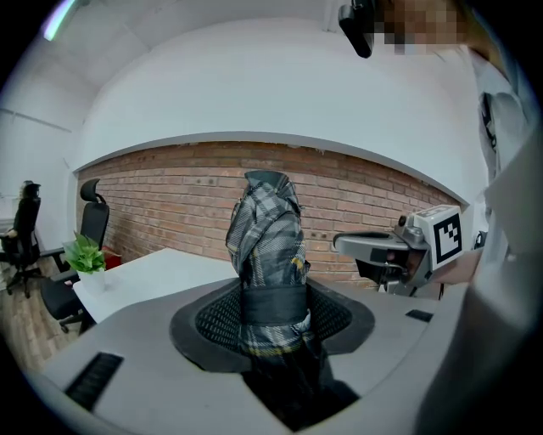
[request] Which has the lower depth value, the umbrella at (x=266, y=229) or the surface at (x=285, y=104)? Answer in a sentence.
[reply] The umbrella at (x=266, y=229) is the nearer one.
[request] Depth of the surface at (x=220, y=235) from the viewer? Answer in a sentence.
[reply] The depth is 73.7 cm.
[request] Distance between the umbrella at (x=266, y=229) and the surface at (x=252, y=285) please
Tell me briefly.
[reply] Just about 4.6 cm.
